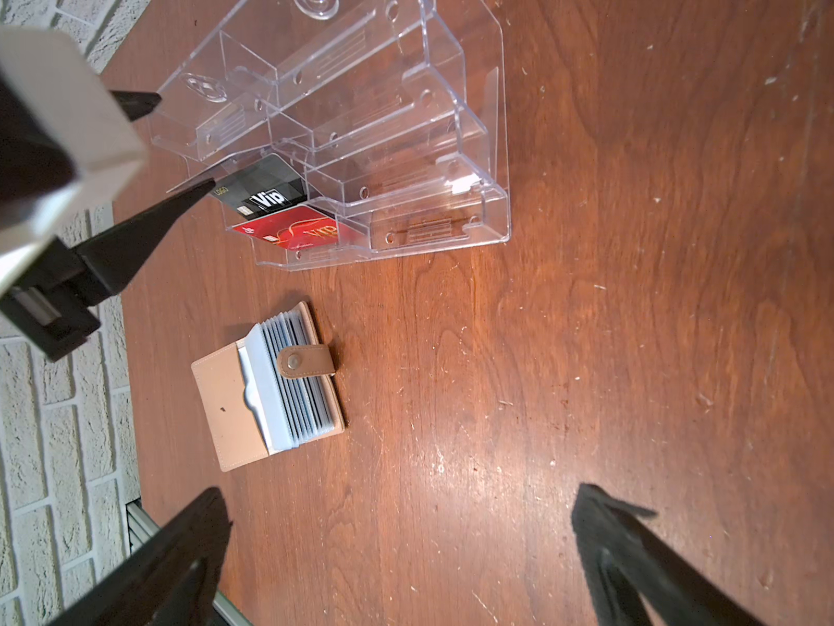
(1) Which vertical line of a 3x3 composition grid lies closer to the card holder near x=223, y=411: left or right?
(A) right (B) left
Solution: B
(2) Suppose a hand presses on the camera-view right side of the fanned frosted sleeves near x=298, y=411 and shoves it sideways; will the fanned frosted sleeves near x=298, y=411 go toward the gripper or away from the gripper?
(A) away from the gripper (B) toward the gripper
Solution: A
